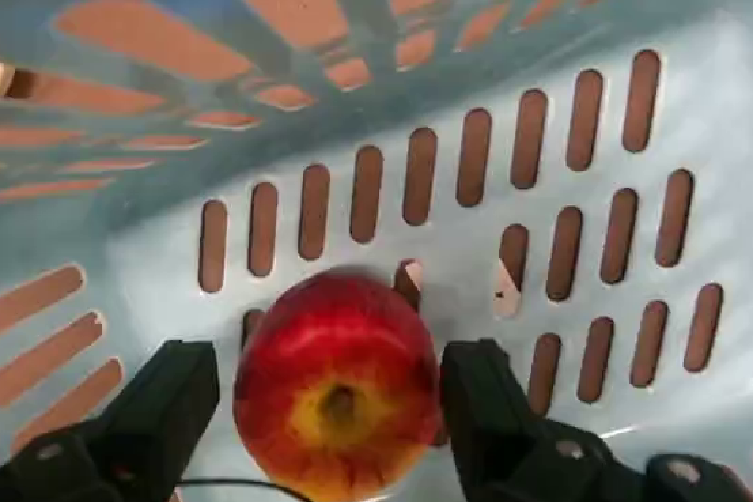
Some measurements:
**Question:** Before the grasp: does the red apple at (337, 414) fit within a 30 mm grip aperture? Answer yes or no.
**Answer:** No

**Question:** Depth estimate for the red apple at (337, 414), please.
**Answer:** I'd say 158 mm.

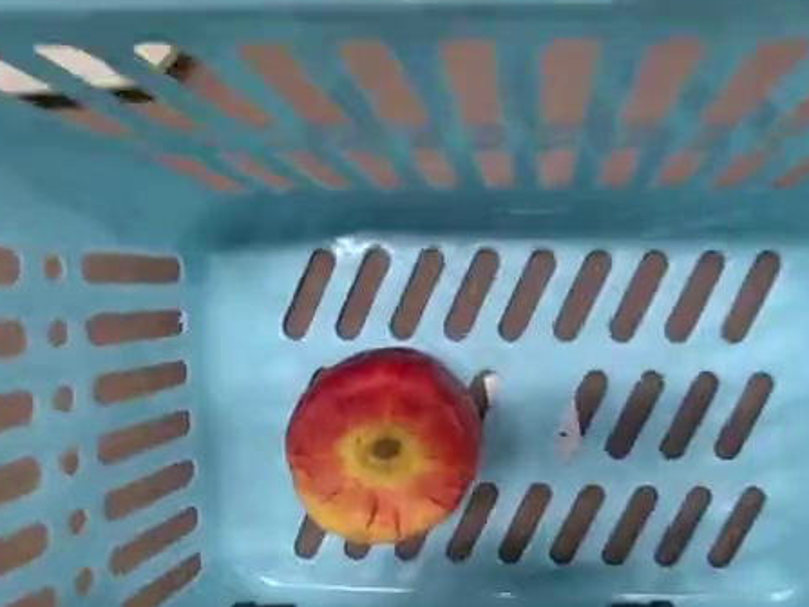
**Question:** Depth estimate for the shiny light blue plastic basket at (739, 247), please.
**Answer:** I'd say 270 mm.

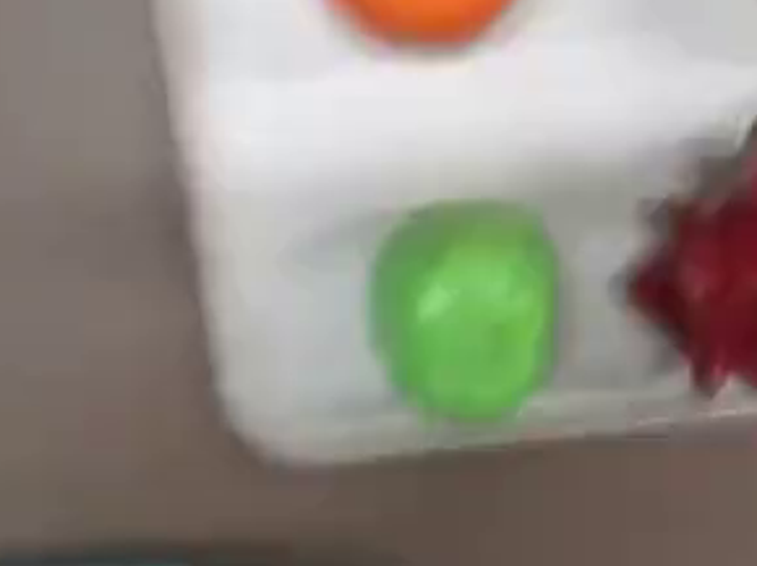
**Question:** Depth estimate for the green apple at (465, 272), please.
**Answer:** I'd say 315 mm.

